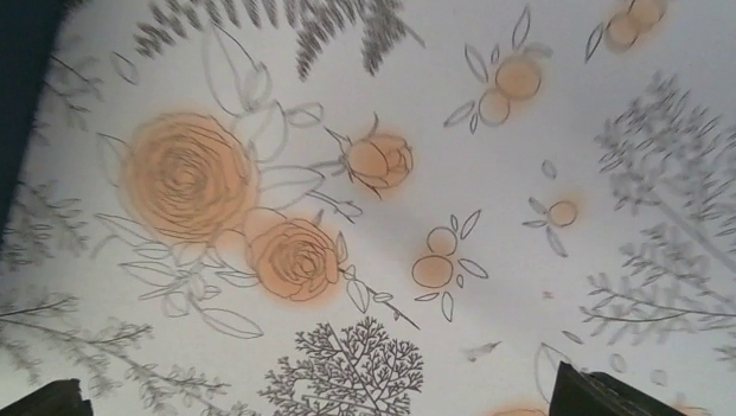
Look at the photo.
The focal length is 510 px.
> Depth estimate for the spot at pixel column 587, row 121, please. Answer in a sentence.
In camera coordinates, the spot at pixel column 587, row 121 has a depth of 15.2 centimeters.
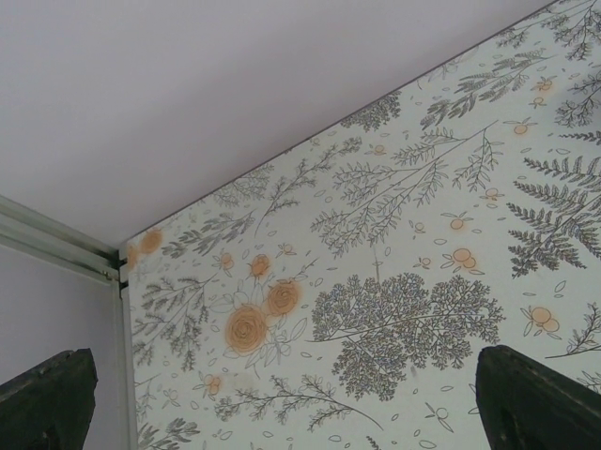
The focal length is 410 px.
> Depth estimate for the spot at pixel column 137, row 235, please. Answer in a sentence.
In camera coordinates, the spot at pixel column 137, row 235 has a depth of 44.0 centimeters.
